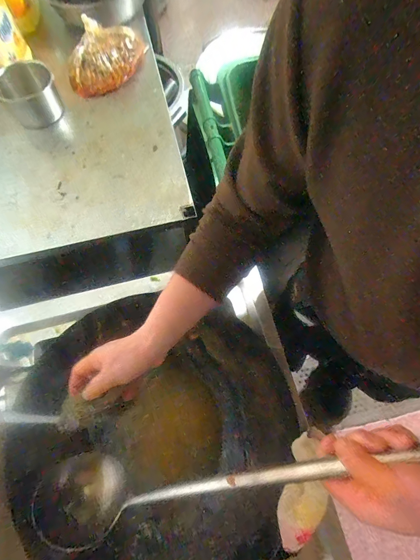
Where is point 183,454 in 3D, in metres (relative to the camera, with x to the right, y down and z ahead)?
(-0.047, 0.317, 0.539)

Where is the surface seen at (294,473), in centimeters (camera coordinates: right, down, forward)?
(8.9, 20.5, 31.4)

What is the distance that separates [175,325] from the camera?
42.6 centimetres

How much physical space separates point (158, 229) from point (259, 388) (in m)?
0.38

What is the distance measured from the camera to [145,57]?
81.7 centimetres

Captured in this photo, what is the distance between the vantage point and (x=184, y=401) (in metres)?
0.58

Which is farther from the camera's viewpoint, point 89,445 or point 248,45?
point 248,45

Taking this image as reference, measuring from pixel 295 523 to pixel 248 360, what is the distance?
0.855 feet

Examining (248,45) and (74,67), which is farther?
(248,45)

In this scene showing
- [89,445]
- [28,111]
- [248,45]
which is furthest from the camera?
[248,45]

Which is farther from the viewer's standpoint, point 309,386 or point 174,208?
point 174,208

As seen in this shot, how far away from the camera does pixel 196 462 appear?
1.744ft

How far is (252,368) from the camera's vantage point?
0.59 meters

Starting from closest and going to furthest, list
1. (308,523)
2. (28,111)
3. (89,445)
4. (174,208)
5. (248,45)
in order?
(308,523)
(89,445)
(174,208)
(28,111)
(248,45)

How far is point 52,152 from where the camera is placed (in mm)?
727

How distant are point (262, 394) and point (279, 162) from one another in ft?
1.35

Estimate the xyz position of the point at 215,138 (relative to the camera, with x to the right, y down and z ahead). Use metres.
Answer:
(0.012, -0.293, 0.635)

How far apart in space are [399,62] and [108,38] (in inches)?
26.40

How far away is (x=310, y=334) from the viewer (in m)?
0.58

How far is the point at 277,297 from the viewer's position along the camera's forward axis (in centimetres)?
59.9

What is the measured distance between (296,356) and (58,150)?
2.357ft

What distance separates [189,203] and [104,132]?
0.26 metres

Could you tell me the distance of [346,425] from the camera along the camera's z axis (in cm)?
50.5
